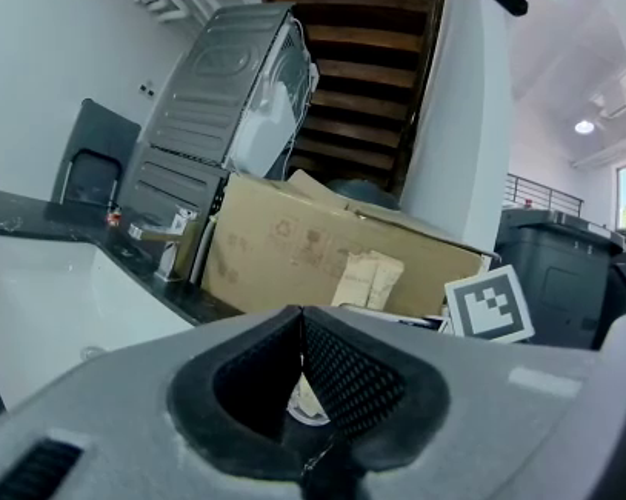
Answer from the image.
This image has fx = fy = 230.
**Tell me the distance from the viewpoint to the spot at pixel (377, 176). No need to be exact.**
Roughly 238 cm.

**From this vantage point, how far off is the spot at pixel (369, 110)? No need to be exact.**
Estimated at 168 cm.

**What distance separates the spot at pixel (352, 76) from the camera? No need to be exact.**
It's about 146 cm away.

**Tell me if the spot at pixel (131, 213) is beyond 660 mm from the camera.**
Yes.

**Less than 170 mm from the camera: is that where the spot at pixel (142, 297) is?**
No.

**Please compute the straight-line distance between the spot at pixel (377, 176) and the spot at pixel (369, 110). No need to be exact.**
About 81 cm, straight-line.

